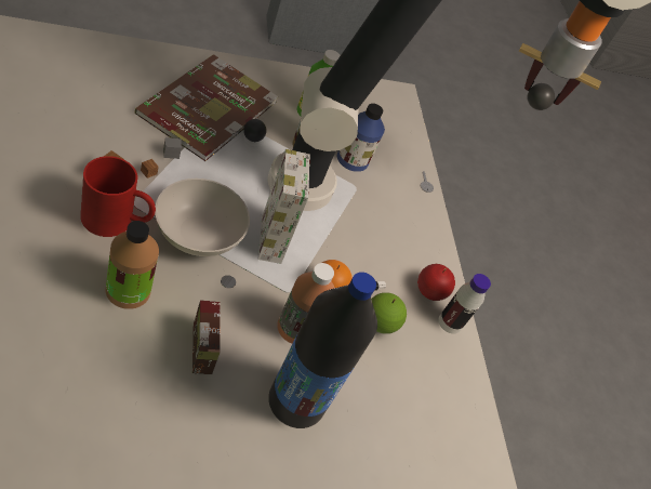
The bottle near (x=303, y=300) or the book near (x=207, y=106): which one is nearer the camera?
The bottle.
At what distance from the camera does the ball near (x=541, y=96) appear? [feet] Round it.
About 4 ft.
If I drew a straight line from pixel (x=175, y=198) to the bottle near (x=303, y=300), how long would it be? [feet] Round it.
About 1 ft.
